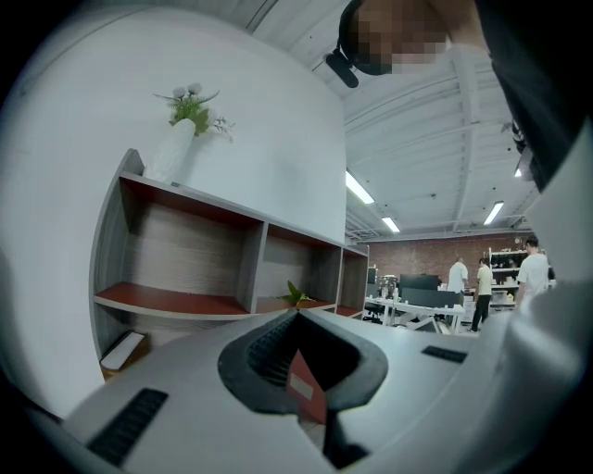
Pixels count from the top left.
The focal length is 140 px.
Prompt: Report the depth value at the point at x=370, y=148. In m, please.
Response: The depth is 1.684 m.

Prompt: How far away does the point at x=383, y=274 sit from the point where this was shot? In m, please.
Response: Roughly 4.324 m.

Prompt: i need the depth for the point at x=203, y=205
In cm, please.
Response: 25.0 cm or so.

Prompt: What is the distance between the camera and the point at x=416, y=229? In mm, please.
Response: That's 3727 mm.

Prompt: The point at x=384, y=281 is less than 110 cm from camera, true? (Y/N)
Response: N.

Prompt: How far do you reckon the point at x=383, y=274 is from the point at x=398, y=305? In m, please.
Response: I get 2.974 m.

